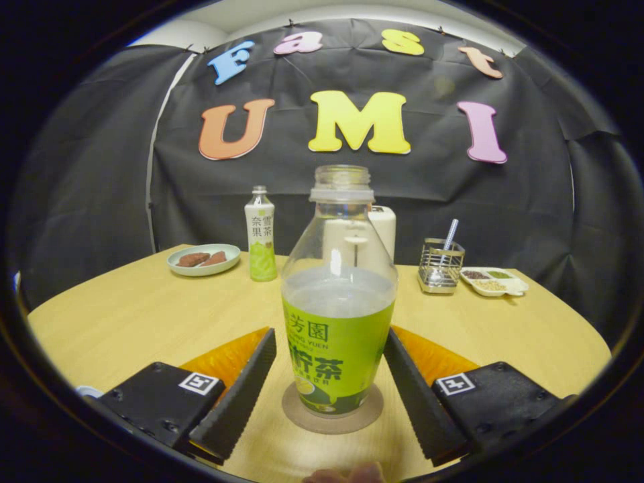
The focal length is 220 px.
**Question:** What's the distance from my viewpoint to the surface at (350,316)?
**Answer:** approx. 9.9 cm

**Question:** Give me the depth of the juice bottle at (339,315).
**Answer:** approx. 9.9 cm

**Question:** At what distance from the camera does the surface at (376,302) appear?
**Answer:** approx. 10.4 cm

